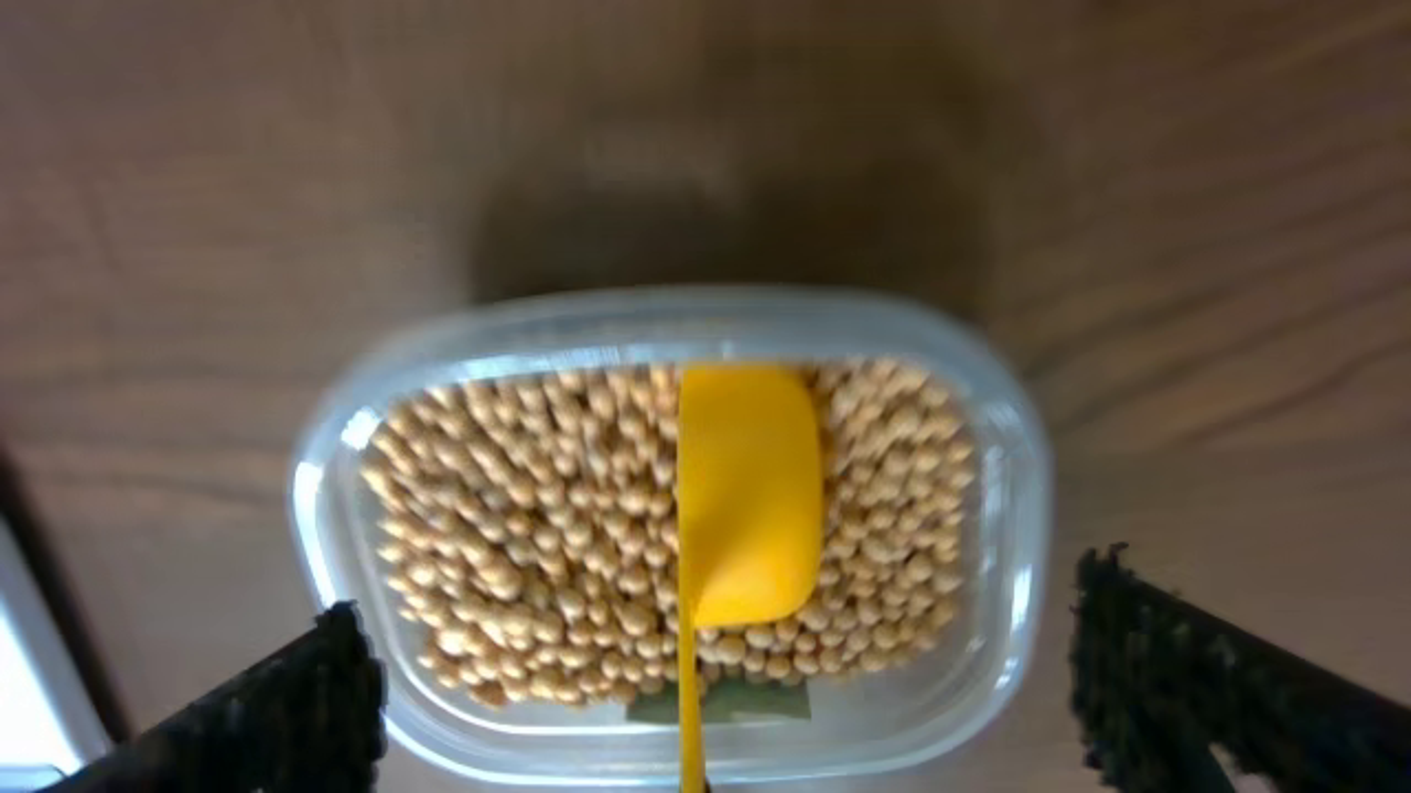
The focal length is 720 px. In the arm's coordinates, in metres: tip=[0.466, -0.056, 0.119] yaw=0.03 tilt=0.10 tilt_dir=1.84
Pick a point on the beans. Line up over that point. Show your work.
Beans: at (508, 529)
Where the gripper would land: (706, 472)
Offset right in the picture ≈ -0.047 m
Offset up in the picture ≈ -0.022 m
Picture right, in the arm's axes = (cos(yaw), sin(yaw)) = (cos(0.03), sin(0.03)) = (1.000, 0.030)
Picture up, in the arm's axes = (-sin(yaw), cos(yaw)) = (-0.030, 1.000)
Move = offset right × picture right + offset up × picture up = -0.047 × (1.000, 0.030) + (-0.022) × (-0.030, 1.000) = (-0.046, -0.023) m
Target = tip + move = (0.466, -0.056) + (-0.046, -0.023) = (0.420, -0.079) m
Length of the move = √((-0.046)² + (-0.023)²) = 0.051 m
Lined up before the move (within 0.02 m)? 0.051 ≥ 0.02, so no
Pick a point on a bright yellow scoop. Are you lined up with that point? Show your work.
Bright yellow scoop: at (750, 496)
Where the gripper would land: (706, 472)
Offset right in the picture ≈ 0.009 m
Offset up in the picture ≈ -0.005 m
Picture right, in the arm's axes = (cos(yaw), sin(yaw)) = (cos(0.03), sin(0.03)) = (1.000, 0.030)
Picture up, in the arm's axes = (-sin(yaw), cos(yaw)) = (-0.030, 1.000)
Move = offset right × picture right + offset up × picture up = 0.009 × (1.000, 0.030) + (-0.005) × (-0.030, 1.000) = (0.009, -0.005) m
Target = tip + move = (0.466, -0.056) + (0.009, -0.005) = (0.475, -0.061) m
Length of the move = √(0.009² + (-0.005)²) = 0.010 m
Lined up (within 0.02 m)? 0.010 < 0.02, so yes
